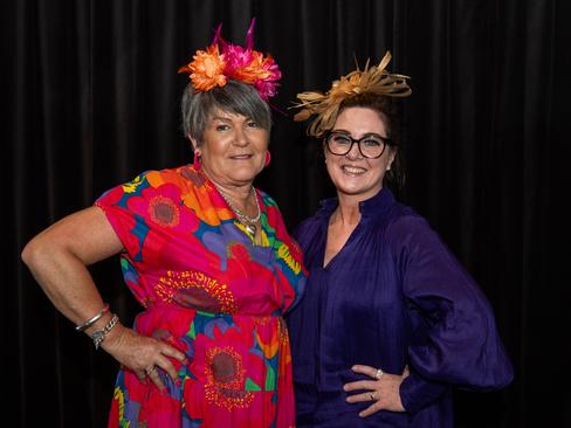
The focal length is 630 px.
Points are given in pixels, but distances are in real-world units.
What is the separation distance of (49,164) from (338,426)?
5.20ft

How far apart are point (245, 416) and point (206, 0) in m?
1.67

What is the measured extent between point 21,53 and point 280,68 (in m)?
1.04

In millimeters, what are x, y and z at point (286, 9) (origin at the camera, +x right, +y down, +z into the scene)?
(2, -836, 2568)

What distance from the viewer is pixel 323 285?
5.77 ft

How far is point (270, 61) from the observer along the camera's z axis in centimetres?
182

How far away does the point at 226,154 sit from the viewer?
1773mm

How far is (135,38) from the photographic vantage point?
2.51 meters

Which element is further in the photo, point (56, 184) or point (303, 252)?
point (56, 184)

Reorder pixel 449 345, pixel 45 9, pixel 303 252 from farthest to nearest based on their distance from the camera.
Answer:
pixel 45 9
pixel 303 252
pixel 449 345

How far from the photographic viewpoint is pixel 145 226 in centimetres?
162

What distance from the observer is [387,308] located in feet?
5.48

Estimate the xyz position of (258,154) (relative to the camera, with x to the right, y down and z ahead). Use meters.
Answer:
(-0.08, -0.17, 1.82)

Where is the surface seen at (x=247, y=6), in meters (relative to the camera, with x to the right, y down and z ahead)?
(-0.15, -0.84, 2.55)

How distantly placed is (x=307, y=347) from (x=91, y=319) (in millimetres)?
595

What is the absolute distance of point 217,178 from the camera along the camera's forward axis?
5.94 feet

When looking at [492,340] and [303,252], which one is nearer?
[492,340]

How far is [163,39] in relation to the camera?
254 centimetres

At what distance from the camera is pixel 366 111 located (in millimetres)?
1829

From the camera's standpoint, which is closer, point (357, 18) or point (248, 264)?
point (248, 264)

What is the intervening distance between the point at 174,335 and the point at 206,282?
183 millimetres

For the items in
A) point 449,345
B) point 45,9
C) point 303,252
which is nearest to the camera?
point 449,345

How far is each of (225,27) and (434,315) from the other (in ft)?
5.03
